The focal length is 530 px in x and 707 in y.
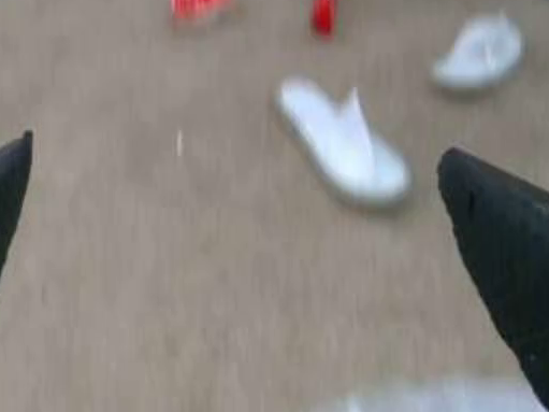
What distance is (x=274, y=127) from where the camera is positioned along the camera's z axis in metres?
0.795

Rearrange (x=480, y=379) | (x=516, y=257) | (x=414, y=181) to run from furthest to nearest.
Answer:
(x=414, y=181) → (x=480, y=379) → (x=516, y=257)

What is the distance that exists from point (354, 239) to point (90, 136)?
400 mm

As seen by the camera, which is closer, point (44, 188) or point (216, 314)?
point (216, 314)

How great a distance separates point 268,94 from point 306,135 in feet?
0.456

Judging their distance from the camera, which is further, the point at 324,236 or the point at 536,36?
the point at 536,36

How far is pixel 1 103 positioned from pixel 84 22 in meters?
0.286

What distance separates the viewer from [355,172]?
680mm

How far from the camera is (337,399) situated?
0.494 metres

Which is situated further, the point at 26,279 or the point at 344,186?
the point at 344,186

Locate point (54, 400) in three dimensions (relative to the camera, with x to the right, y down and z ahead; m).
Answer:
(-0.205, 0.136, 0.465)

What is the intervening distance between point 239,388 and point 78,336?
169 millimetres

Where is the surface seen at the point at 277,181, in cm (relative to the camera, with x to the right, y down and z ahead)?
(0.2, -2.6, 70.6)

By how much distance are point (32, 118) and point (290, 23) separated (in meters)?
0.532

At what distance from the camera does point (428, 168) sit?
0.748 m

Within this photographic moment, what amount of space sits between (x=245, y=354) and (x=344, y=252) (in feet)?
0.547

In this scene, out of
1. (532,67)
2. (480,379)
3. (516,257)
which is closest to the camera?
(516,257)

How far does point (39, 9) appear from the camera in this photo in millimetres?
1072

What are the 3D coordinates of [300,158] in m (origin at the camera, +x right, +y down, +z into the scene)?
(0.034, -0.051, 0.743)

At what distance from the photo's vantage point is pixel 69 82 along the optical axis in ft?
2.814

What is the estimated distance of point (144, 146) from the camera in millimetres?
742

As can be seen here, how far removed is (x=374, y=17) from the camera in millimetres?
1088

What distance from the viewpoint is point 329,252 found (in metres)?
0.622
